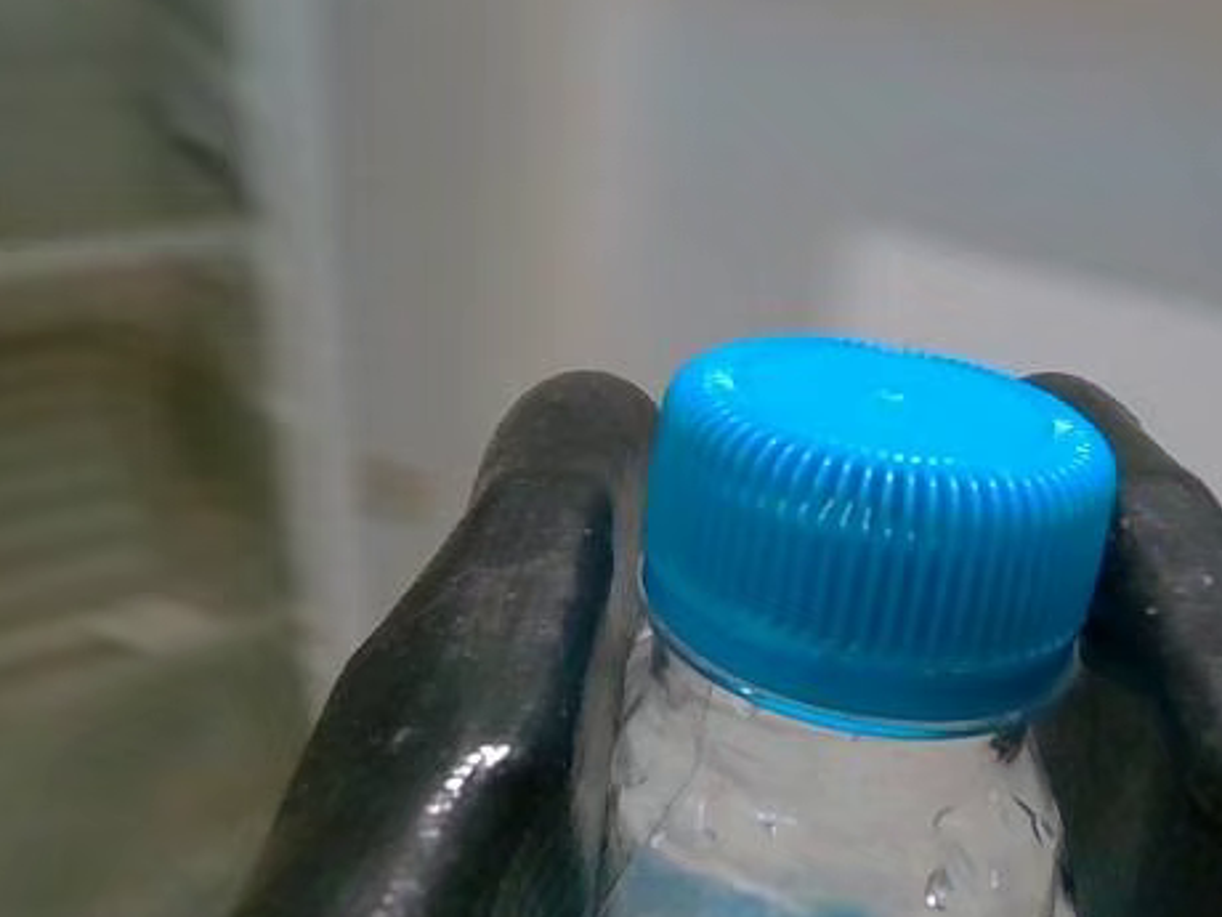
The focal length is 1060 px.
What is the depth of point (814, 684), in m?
0.06
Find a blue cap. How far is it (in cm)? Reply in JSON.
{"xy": [877, 519], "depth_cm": 6.0}
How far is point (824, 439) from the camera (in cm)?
6.2
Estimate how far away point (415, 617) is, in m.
0.06
